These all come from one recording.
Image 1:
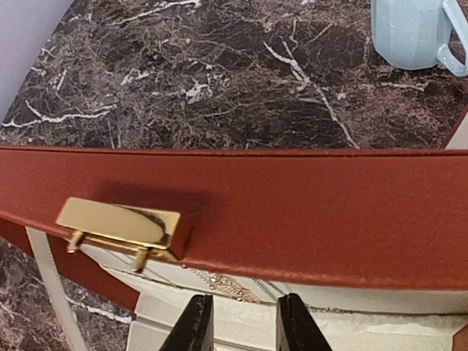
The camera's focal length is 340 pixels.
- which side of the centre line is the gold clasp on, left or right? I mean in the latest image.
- left
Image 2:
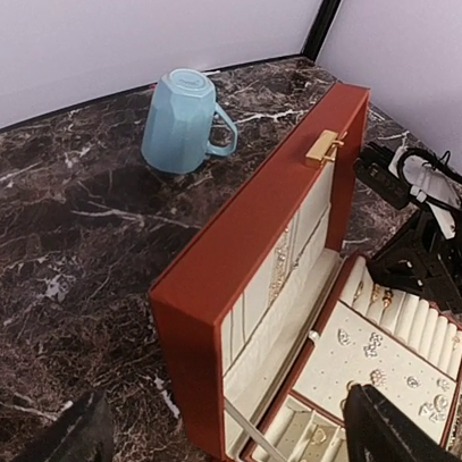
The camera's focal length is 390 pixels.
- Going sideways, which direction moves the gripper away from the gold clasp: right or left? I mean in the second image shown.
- left
